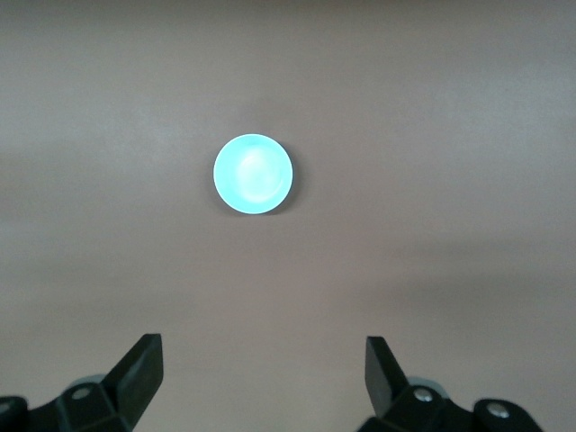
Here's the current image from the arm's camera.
Query: Is the blue bowl near (252,173) to the gripper's left or to its right?
Result: left
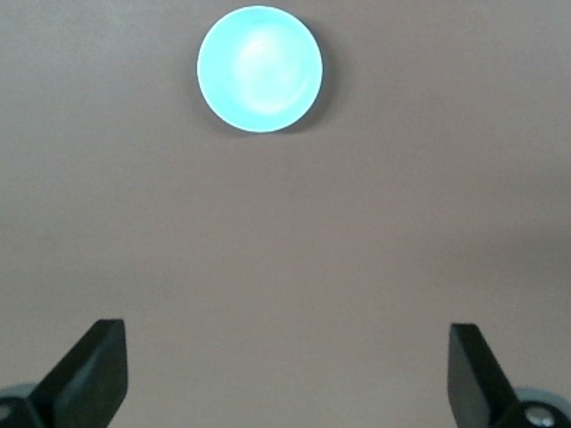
Query: Is the bright cyan disc near (260,67) to the gripper's left or to its right?
Result: left
